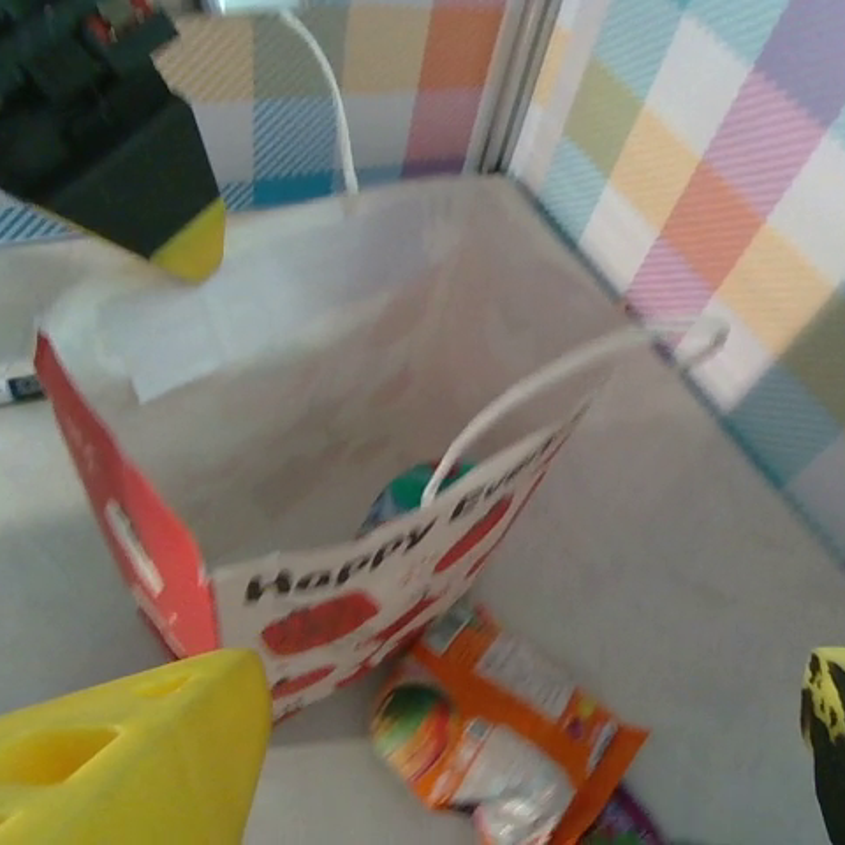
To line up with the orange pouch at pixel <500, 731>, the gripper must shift left.
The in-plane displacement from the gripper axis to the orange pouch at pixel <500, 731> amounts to 0.016 meters left and 0.259 meters down.
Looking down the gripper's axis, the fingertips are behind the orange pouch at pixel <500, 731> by 0.209 meters.
